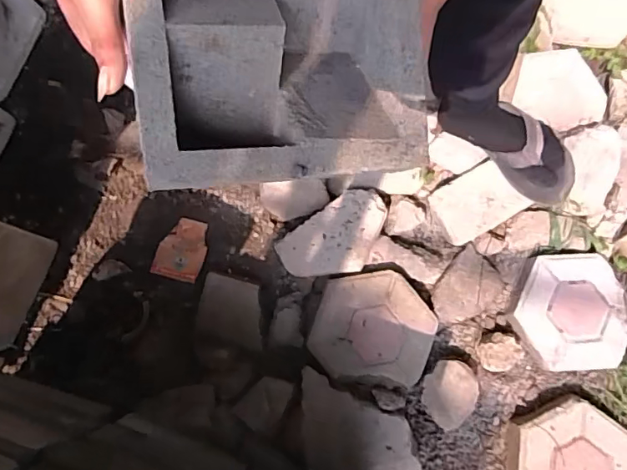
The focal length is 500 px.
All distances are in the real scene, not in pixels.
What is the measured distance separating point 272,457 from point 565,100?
0.829 metres

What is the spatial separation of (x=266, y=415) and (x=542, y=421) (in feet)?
1.470

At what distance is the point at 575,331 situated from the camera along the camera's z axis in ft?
2.705

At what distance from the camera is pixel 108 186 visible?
940 mm

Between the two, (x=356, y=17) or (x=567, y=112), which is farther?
(x=567, y=112)

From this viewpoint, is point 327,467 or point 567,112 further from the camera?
point 567,112

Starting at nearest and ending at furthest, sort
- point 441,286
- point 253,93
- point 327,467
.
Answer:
point 253,93 < point 327,467 < point 441,286

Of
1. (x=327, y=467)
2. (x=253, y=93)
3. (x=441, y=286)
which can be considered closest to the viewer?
(x=253, y=93)

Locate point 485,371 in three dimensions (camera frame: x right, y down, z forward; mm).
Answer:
(301, 239, 852)

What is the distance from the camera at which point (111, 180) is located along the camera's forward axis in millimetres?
941

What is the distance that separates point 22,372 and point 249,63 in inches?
29.04

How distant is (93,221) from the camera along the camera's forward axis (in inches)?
36.53

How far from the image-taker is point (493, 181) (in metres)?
0.872

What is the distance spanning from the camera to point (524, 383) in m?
0.847

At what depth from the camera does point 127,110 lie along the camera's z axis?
39.19 inches

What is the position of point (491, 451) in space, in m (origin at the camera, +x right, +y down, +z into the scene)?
(0.303, 0.368, 0.828)

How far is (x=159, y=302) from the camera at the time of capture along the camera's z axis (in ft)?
2.866

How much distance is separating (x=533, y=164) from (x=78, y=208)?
0.823 meters

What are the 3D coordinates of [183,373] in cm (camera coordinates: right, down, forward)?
(-21.8, 23.4, 84.7)

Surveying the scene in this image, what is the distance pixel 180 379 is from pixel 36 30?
735mm

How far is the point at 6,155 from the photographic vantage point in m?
0.987

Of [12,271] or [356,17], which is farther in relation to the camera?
[12,271]

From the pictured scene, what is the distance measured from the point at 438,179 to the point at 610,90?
402mm
